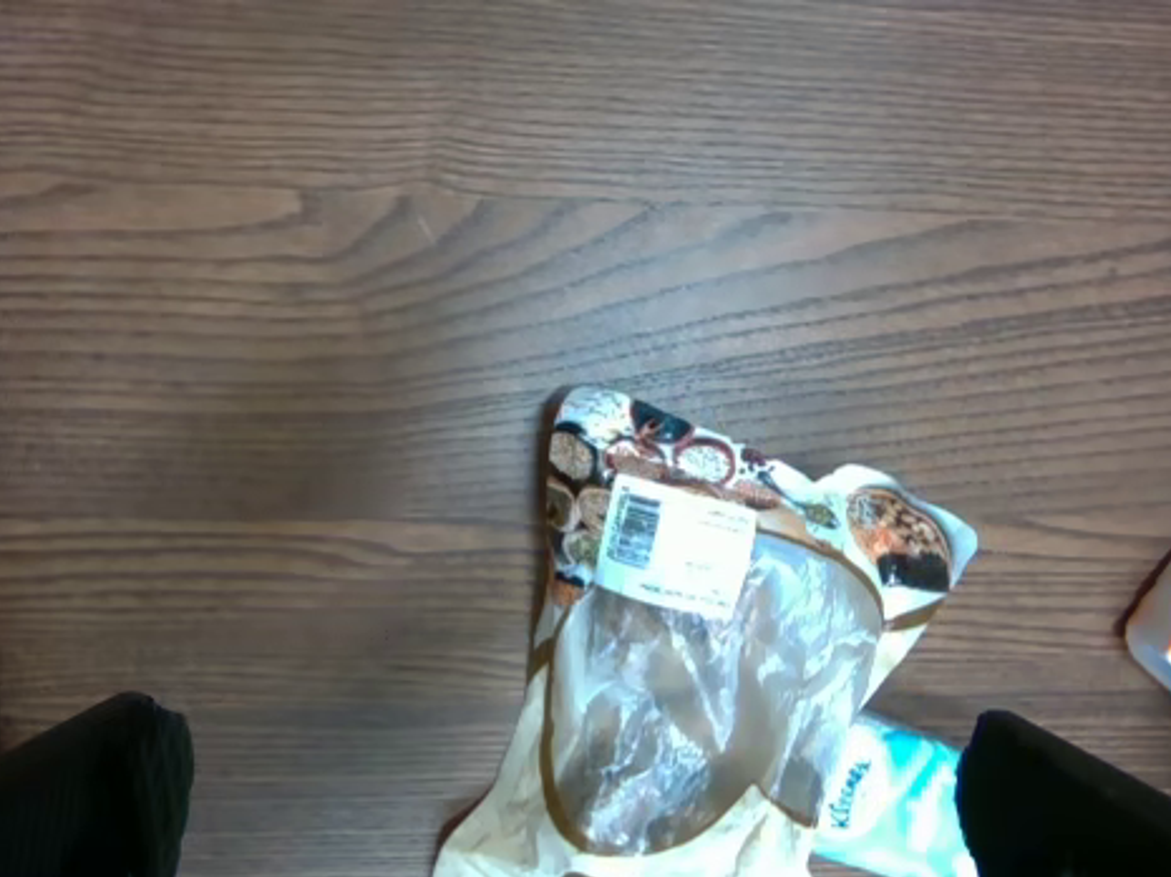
What's the actual width across the white barcode label @ (678, 533)?
A. 28 millimetres
B. 82 millimetres
C. 48 millimetres
D. 138 millimetres
C
Along the viewing direction, how far away is the white barcode label @ (678, 533)?
A. 130 millimetres
B. 62 millimetres
C. 270 millimetres
C
